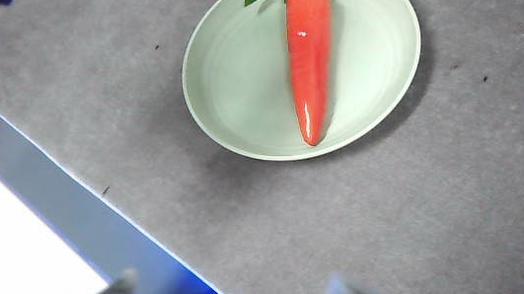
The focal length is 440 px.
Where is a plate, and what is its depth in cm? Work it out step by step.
Pixel: (238, 93)
Opposite edges: (183, 70), (419, 56)
Size in the image = √((419 − 183)² + (70 − 56)²) = 236 px
True size ≈ 19.6 cm
Depth = focal length × true size / size in the image = 440 × 19.6 / 236 = 36.5 cm
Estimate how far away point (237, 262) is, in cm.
34.7
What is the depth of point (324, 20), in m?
0.368
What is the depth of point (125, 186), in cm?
40.0
